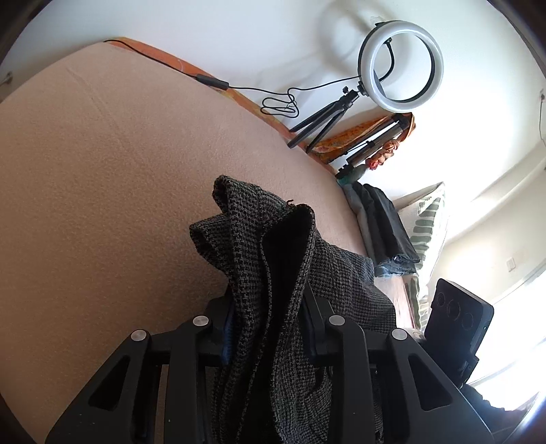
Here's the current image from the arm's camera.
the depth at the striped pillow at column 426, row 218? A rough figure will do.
~0.79 metres
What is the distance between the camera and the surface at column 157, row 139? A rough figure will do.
~0.19 metres
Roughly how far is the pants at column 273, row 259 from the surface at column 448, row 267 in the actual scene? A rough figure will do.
~1.81 metres
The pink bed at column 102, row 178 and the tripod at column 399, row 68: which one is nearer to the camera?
the pink bed
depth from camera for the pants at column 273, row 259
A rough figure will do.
~0.10 metres
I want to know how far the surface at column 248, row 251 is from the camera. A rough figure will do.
~0.10 metres
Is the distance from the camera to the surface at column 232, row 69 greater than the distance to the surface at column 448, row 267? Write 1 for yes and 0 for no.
0
